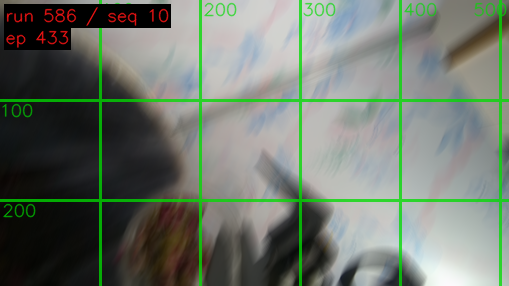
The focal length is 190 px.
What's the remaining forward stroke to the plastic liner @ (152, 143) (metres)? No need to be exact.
0.11 meters

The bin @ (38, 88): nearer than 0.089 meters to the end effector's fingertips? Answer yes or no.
no

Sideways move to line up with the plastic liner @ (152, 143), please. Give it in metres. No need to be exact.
left by 0.08 meters

